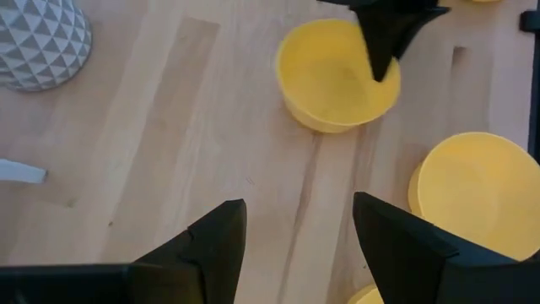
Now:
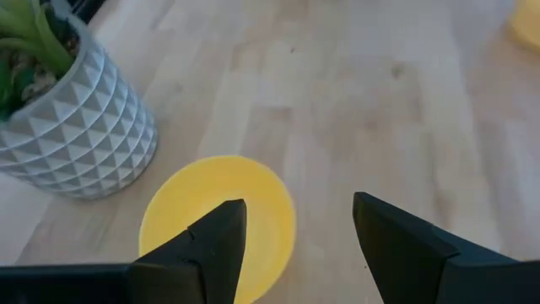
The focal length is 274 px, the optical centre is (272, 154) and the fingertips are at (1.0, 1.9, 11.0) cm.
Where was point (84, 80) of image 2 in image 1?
out of view
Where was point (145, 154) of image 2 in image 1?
[77, 55]
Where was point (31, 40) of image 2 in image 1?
out of view
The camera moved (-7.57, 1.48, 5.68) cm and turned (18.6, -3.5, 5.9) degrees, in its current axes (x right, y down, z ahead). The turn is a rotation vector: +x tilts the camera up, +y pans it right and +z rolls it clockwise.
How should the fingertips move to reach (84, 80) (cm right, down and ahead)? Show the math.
Same point in image 1: out of view, so can't triangulate
Estimated depth ≈ 19.5 cm
Right of the camera ≈ -13.5 cm
Down from the camera ≈ -5.4 cm
Offset = (right, down, depth) - fingertips = (-13.5, -5.4, 19.5) - (1.0, 1.9, 11.0) = (-14.5, -7.3, 8.5) cm
Would closing now pinch that exact spot? no
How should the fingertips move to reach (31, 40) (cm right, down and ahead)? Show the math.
Same point in image 1: out of view, so can't triangulate
Estimated depth ≈ 17.7 cm
Right of the camera ≈ -15.7 cm
Down from the camera ≈ -7.5 cm
Offset = (right, down, depth) - fingertips = (-15.7, -7.5, 17.7) - (1.0, 1.9, 11.0) = (-16.7, -9.4, 6.7) cm
Would closing now pinch that exact spot? no
